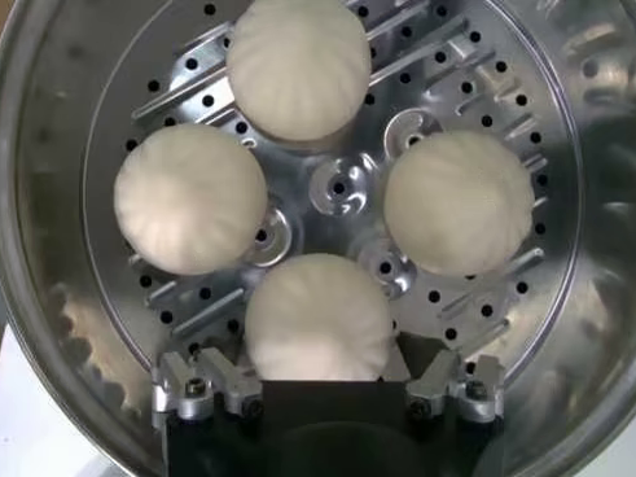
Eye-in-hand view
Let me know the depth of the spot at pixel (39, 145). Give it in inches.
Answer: about 7.3 in
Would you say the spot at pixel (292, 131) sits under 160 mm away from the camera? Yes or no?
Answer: no
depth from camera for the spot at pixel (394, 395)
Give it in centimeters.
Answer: about 15.7 cm
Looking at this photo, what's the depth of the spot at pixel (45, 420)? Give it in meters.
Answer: about 0.361 m
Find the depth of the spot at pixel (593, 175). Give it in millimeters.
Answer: about 231 mm
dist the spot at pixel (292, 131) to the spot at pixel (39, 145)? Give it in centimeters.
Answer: about 11.8 cm
